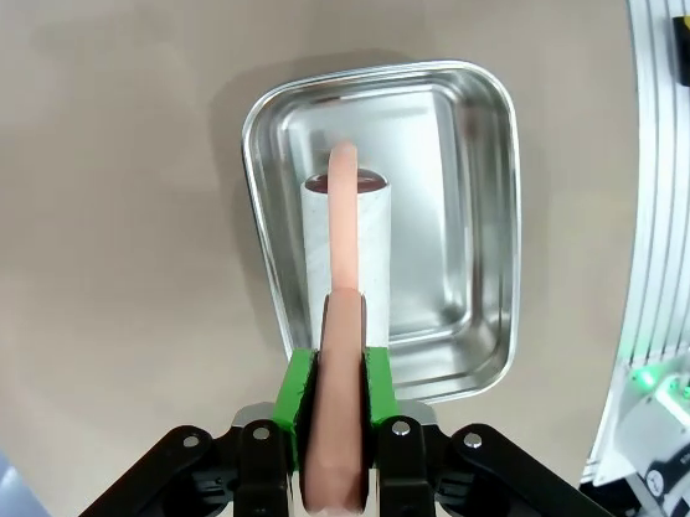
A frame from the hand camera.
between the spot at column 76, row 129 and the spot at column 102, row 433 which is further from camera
the spot at column 102, row 433
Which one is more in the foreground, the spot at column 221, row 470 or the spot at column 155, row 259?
the spot at column 221, row 470
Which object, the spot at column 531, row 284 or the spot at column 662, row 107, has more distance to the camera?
the spot at column 662, row 107
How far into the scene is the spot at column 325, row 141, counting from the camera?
about 0.247 meters
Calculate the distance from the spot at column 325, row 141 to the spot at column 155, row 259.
about 0.131 meters
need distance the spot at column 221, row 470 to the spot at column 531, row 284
about 0.251 meters
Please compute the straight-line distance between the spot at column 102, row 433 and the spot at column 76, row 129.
about 0.251 meters
